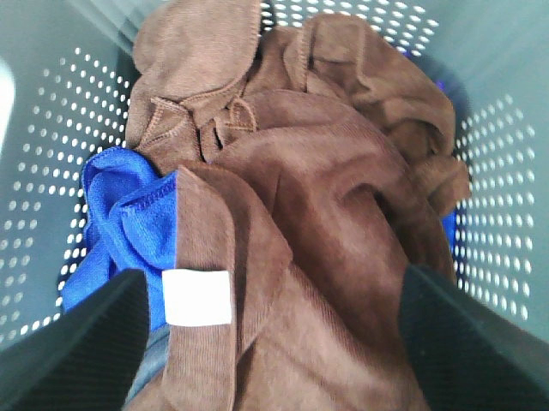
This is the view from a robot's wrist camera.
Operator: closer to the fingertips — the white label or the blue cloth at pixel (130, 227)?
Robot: The white label.
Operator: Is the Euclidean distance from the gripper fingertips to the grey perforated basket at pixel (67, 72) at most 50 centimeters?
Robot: Yes.
